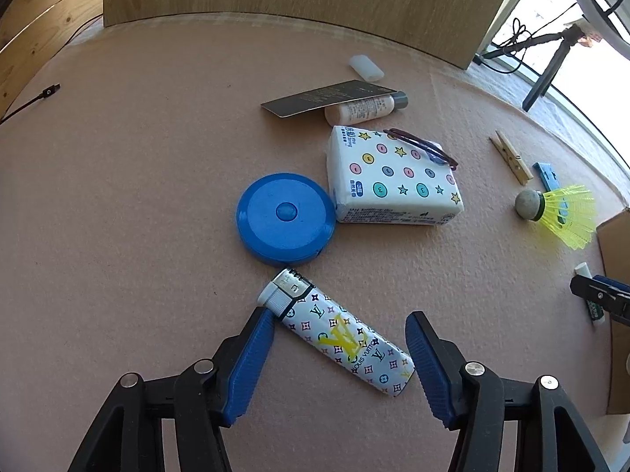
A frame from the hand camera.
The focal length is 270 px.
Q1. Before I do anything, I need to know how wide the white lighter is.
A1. about 0.022 metres

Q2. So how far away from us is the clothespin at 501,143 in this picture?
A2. about 0.217 metres

